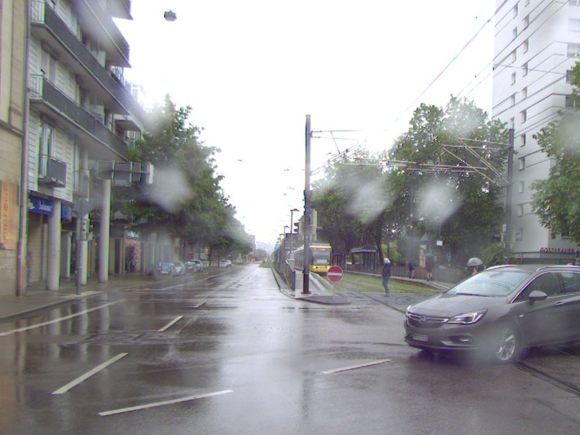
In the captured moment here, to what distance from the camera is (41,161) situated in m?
23.5

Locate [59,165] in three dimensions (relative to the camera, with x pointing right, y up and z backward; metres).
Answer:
(-9.56, 2.04, -24.12)

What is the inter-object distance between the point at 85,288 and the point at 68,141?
699 centimetres

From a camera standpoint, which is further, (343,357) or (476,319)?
(343,357)

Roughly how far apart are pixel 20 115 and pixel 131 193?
2511 cm

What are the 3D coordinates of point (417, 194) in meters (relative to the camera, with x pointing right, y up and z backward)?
(15.20, 2.61, -62.96)

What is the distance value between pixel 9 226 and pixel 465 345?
57.1 ft

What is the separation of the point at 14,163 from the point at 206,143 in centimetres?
2379

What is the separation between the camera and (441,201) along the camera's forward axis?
2425 inches

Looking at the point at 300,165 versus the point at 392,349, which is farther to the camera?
the point at 300,165

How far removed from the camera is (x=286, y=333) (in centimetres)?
1940

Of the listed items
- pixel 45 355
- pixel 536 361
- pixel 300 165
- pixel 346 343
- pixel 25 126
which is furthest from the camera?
pixel 300 165

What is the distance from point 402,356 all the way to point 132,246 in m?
50.4

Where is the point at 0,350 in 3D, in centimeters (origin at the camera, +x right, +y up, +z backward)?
(-972, -437, -1913)

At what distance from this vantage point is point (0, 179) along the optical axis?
1946cm

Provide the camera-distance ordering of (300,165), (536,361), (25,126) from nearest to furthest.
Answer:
(536,361) → (25,126) → (300,165)

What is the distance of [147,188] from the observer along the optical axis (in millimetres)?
42724

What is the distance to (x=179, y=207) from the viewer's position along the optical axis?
4201cm

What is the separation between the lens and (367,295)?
769 inches

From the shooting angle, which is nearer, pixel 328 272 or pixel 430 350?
pixel 430 350

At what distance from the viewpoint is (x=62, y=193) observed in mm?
25803

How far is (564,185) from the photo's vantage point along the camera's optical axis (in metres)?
46.0

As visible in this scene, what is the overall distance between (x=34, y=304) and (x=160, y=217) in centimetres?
2633
